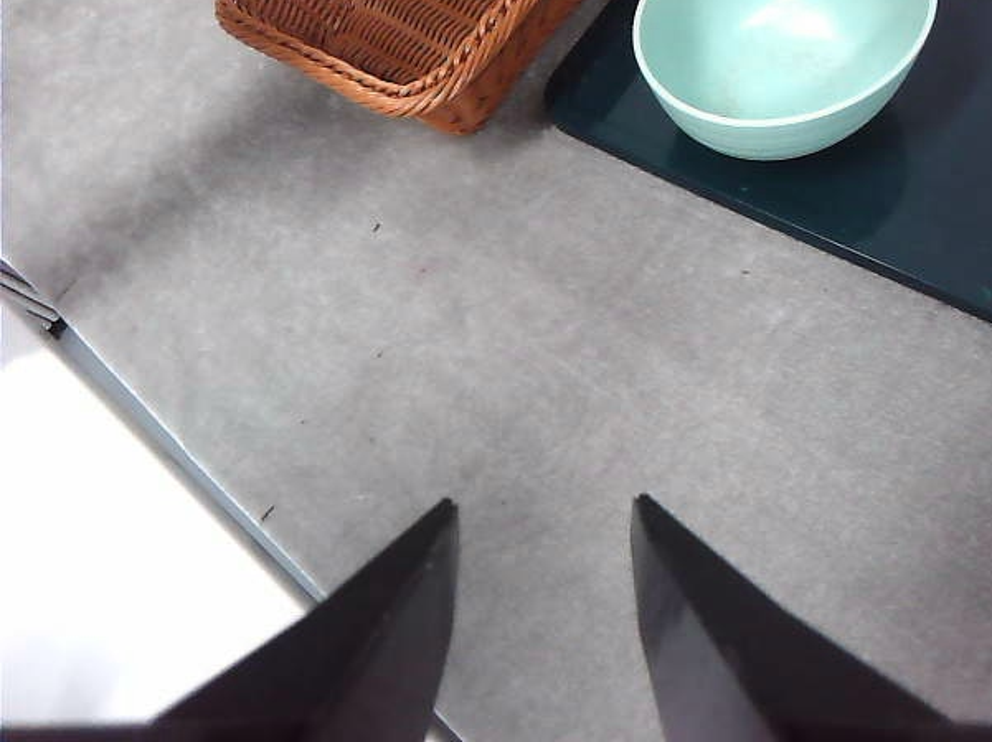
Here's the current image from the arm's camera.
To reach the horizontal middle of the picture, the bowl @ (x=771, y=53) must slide left.
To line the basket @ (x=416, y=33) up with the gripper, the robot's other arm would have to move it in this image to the right.
